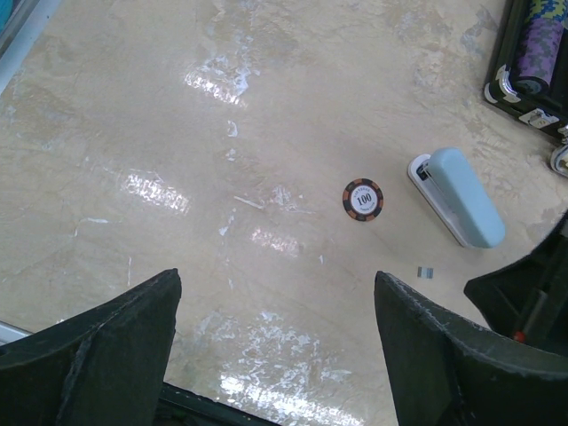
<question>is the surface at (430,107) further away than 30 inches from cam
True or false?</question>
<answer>false</answer>
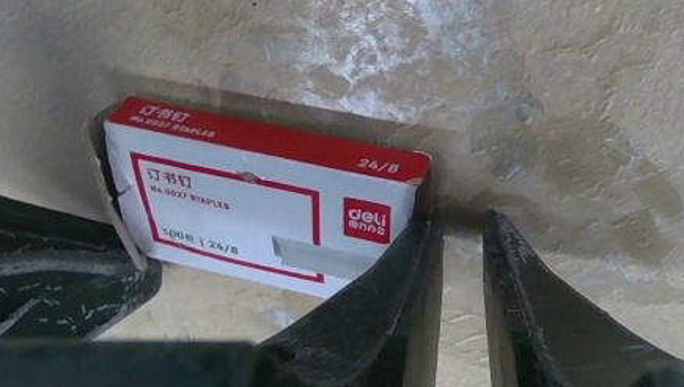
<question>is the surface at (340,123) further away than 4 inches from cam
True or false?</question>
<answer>true</answer>
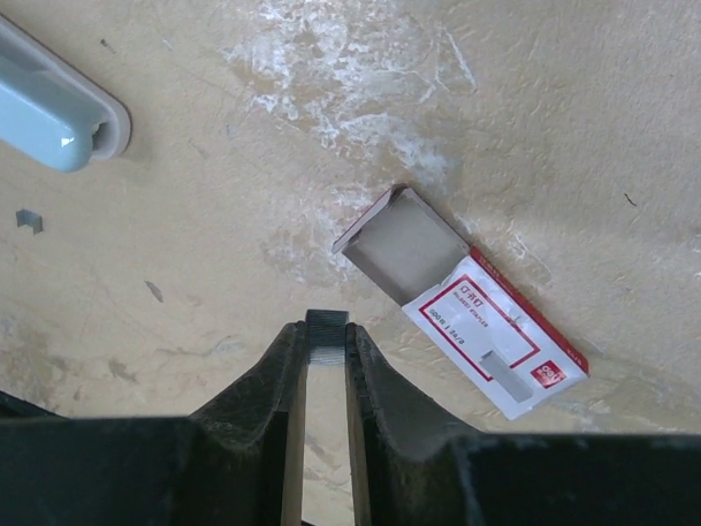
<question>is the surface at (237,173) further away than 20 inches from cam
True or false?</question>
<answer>false</answer>
